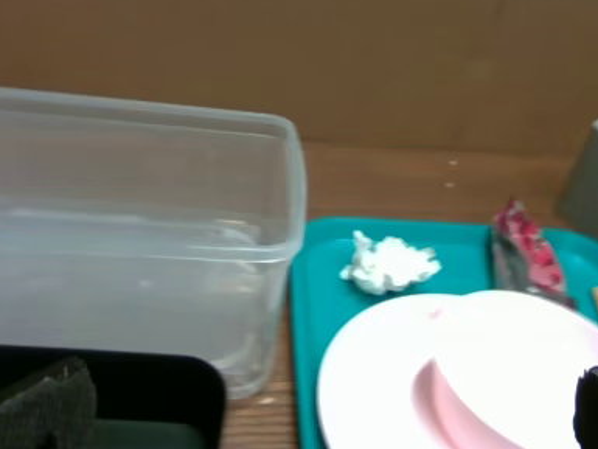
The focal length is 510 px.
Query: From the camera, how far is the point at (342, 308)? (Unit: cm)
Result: It's roughly 37 cm from the lens.
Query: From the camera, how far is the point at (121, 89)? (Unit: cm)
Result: It's roughly 58 cm from the lens.
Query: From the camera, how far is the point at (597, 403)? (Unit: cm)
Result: It's roughly 9 cm from the lens.
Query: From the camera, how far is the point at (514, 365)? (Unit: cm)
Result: It's roughly 29 cm from the lens.
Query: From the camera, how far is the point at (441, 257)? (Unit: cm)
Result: It's roughly 43 cm from the lens.
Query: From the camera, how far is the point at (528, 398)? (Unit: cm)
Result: It's roughly 28 cm from the lens.
